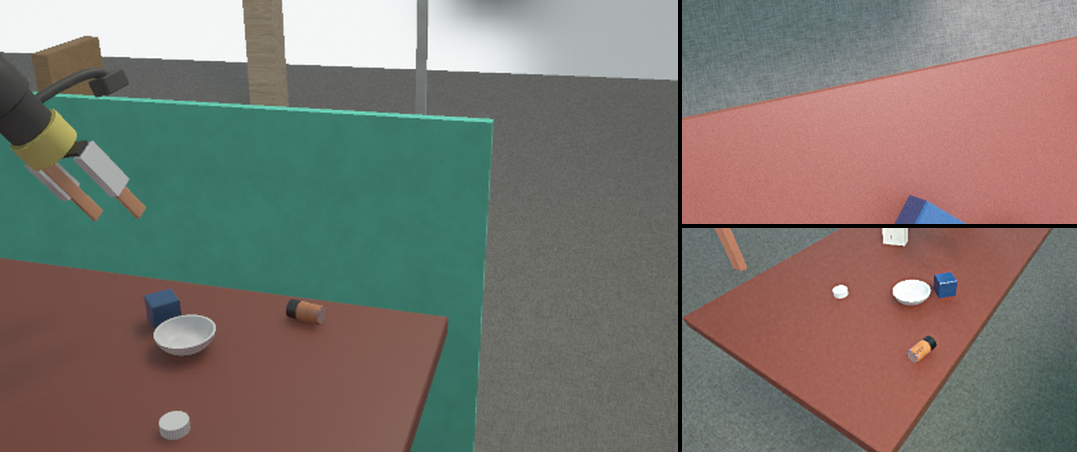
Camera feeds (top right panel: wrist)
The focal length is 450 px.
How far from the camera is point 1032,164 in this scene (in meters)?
0.33

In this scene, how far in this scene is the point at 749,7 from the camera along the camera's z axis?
0.99m

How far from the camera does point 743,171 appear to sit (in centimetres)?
28.7

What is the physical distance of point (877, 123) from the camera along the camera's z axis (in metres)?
0.31

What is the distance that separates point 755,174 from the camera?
0.946 feet

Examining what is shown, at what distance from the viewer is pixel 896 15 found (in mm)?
1067

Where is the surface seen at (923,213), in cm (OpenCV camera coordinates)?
(2.6, 6.1, 27.0)

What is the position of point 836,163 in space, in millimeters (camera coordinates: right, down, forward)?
(-28, 34, 300)

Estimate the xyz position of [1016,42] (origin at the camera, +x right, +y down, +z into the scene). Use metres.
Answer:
(0.356, -0.179, 1.133)

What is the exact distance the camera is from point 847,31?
1038 mm

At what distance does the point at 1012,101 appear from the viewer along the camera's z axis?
332 millimetres

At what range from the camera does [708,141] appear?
0.28m
